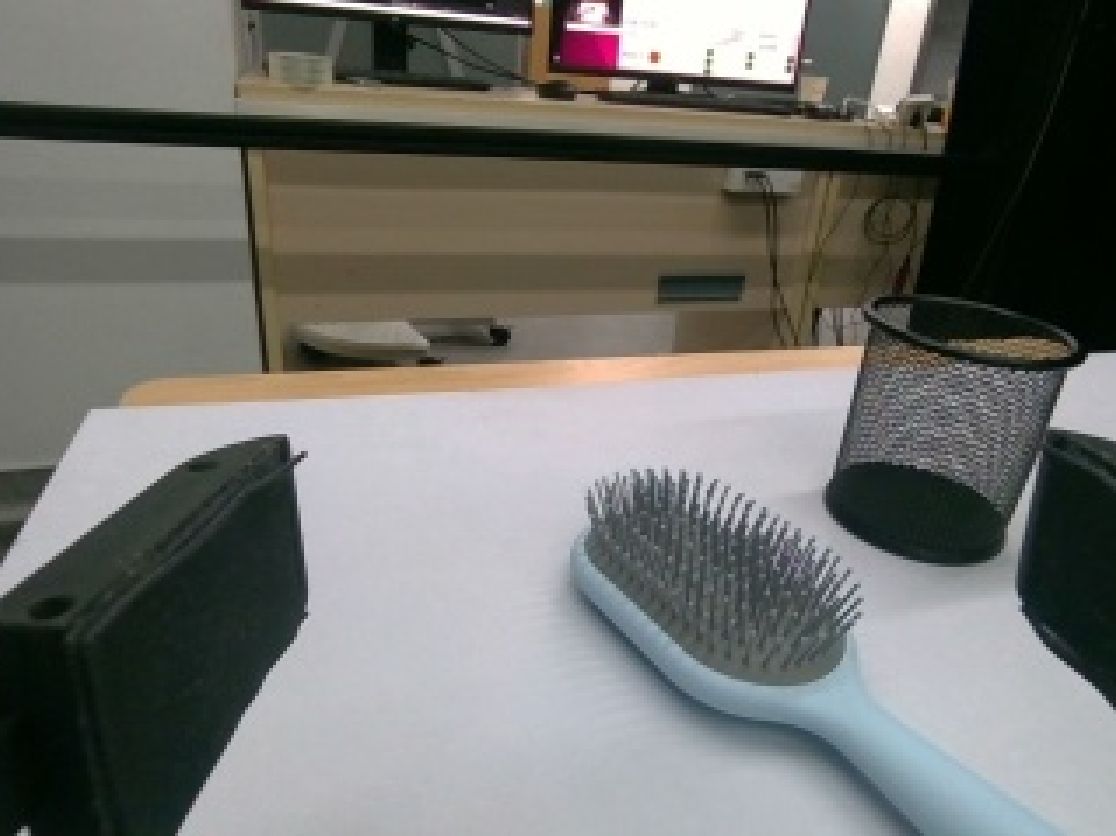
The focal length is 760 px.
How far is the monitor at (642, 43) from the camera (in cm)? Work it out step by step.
True size ≈ 59.4 cm
Opposite edges: (551, 43), (802, 43)
Apparent size = 802 - 551 = 251 px
Distance = focal length · true size / apparent size = 760 · 59.4 / 251 = 179.9 cm
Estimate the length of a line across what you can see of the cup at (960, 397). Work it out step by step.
True size ≈ 12.3 cm
Opposite edges: (925, 561), (980, 304)
Apparent size = √((980 - 925)² + (561 - 304)²) = 263 px
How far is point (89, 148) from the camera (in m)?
1.17
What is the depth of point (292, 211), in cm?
133.4
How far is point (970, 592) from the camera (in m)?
0.31
